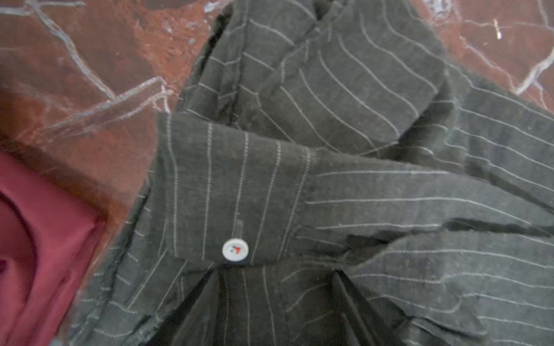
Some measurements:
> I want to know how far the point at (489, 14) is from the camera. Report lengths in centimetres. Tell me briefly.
The point at (489, 14) appears at a camera distance of 12.5 centimetres.
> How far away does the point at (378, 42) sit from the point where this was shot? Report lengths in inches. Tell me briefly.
The point at (378, 42) appears at a camera distance of 3.6 inches.
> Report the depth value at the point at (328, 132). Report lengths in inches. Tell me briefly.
The z-distance from the camera to the point at (328, 132) is 3.6 inches.
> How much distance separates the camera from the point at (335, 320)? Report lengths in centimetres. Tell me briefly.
The camera sees the point at (335, 320) at a depth of 8.4 centimetres.
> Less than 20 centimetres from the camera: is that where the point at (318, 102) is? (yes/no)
yes
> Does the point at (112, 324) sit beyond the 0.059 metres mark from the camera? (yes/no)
yes
